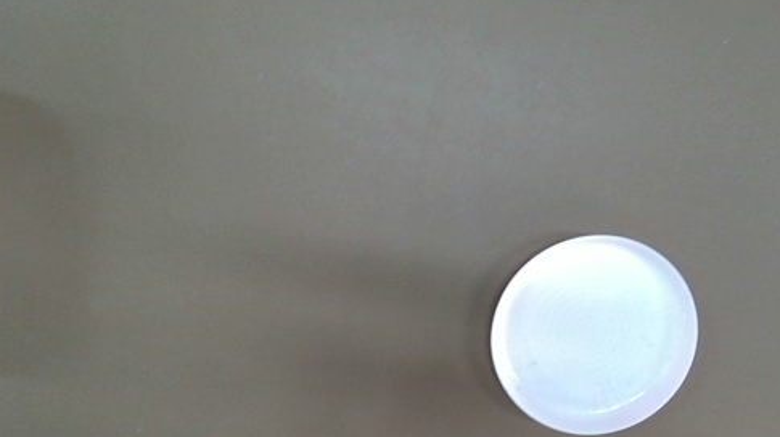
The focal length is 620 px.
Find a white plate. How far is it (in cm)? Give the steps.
Position in the image: (595, 333)
Opposite edges: (520, 409), (668, 261)
Apparent span = √((668 − 520)² + (409 − 261)²) = 209 px
Physical span ≈ 18.9 cm
Distance = focal length × physical span / apparent span = 620 × 18.9 / 209 = 56.1 cm
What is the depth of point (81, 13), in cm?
52.5
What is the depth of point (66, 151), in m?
0.546
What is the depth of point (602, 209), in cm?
55.6
